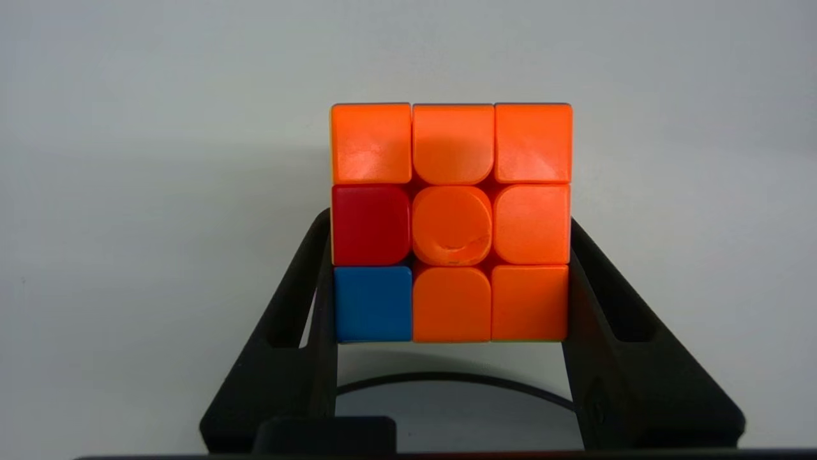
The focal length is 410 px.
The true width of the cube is 0.8 inches.
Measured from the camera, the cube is 4.0 inches away.
